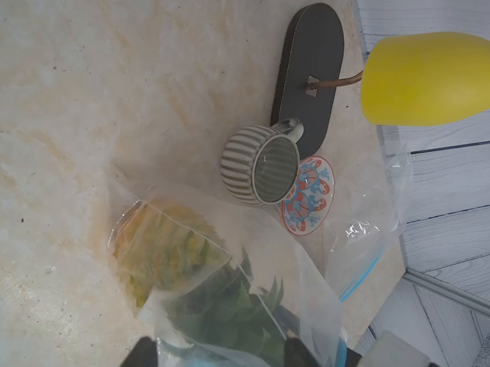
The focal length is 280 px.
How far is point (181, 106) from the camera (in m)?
0.351
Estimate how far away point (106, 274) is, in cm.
34.6
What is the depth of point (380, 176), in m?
0.638
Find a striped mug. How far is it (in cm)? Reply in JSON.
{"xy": [248, 154], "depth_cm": 33.9}
